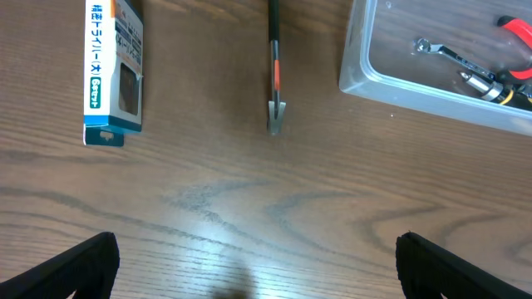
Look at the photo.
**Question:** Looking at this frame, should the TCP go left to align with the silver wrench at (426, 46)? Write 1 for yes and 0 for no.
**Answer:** 0

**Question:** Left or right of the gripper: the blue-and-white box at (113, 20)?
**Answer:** left

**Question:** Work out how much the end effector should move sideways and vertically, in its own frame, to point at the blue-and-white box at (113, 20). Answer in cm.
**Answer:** left: 13.6 centimetres and up: 7.1 centimetres

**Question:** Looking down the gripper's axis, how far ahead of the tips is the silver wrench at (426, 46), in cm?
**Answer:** 28.8 centimetres

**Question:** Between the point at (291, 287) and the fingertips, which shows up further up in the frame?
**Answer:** the fingertips

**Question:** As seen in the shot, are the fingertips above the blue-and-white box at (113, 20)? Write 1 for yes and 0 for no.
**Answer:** 0

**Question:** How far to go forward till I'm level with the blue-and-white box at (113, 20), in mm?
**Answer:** 191 millimetres

